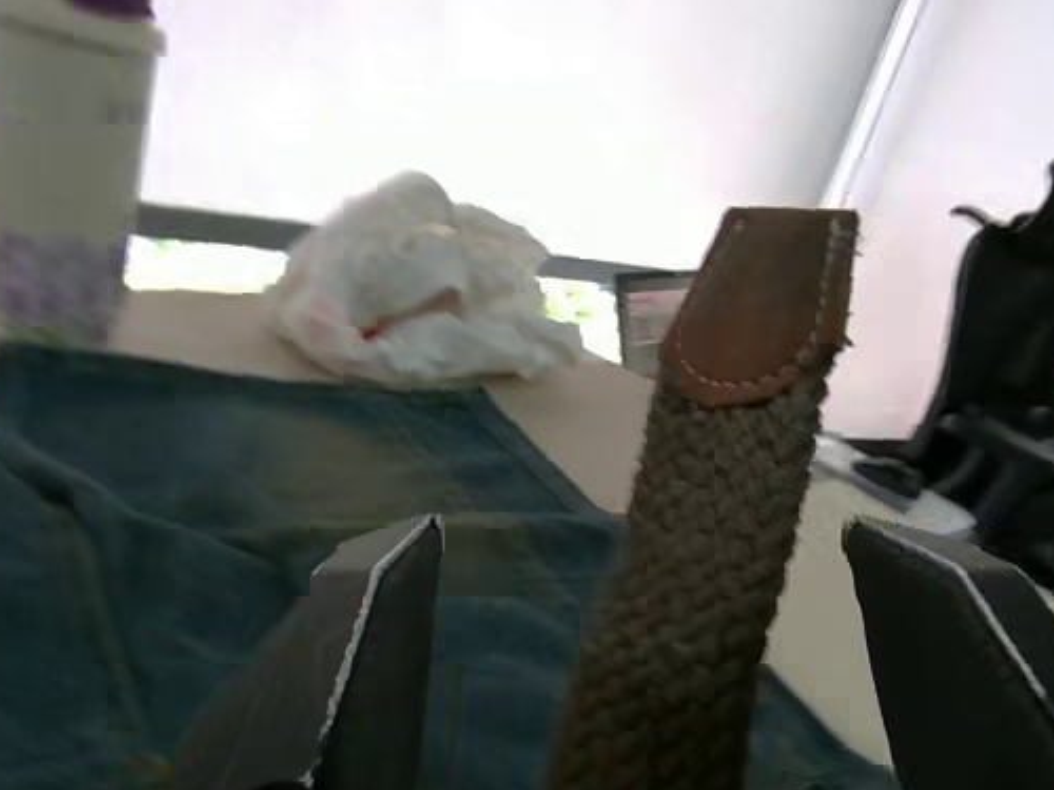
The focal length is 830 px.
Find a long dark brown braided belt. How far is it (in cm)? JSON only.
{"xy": [652, 748], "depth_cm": 11.0}
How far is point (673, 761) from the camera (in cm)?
10.9
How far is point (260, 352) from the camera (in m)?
0.510
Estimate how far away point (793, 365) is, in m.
0.123
